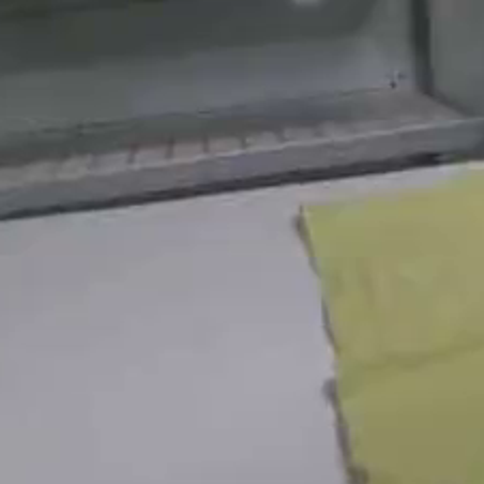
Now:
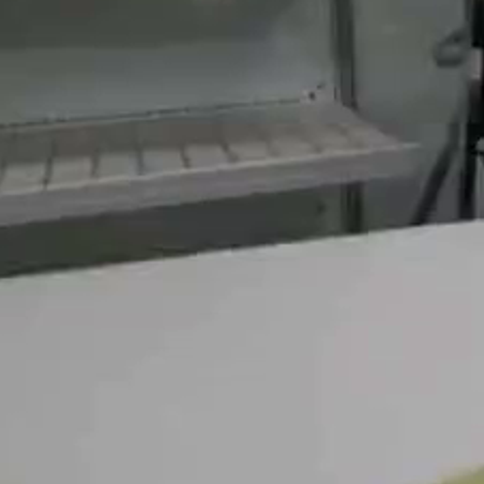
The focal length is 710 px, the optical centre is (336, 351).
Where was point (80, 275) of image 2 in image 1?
[199, 199]
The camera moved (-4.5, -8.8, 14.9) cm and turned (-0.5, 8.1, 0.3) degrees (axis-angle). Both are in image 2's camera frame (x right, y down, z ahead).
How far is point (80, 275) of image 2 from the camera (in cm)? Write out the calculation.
Same point in image 1: (199, 199)
Lens distortion: small
Without the rotation = (199, 199) rotated by (0.5, -8.1, -0.3) degrees = (90, 187)
Shift in y = 187 - 275 = -88 px
Pixels from centre = 187 - 351 = -164 px
Depth = (focal length * move down - pixels from centre * move ahead) / shift = (710 * (-8.8) - (-164) * 14.9) / (-88) = (-6248 - (-2443.6)) / (-88) = -3804.4 / (-88) = 43.2 cm
